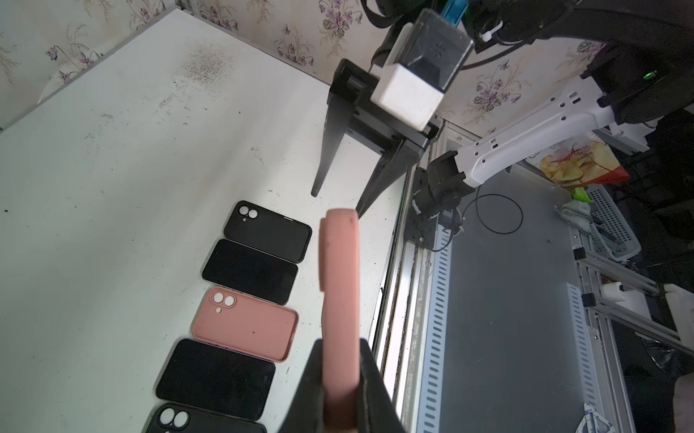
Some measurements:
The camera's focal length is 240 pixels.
The range from the camera to the empty pink case located at (246, 324) is 39.1 centimeters.
The z-distance from the camera to the pink silicone case located at (340, 300) is 7.3 centimeters.
Between the spot at (412, 373) and the spot at (508, 34), the lens is nearest to the spot at (508, 34).
Depth-wise, of the spot at (527, 262) and the spot at (337, 215), the nearer is the spot at (337, 215).
Looking through the camera, the spot at (149, 280) is about 38.1 centimeters away.
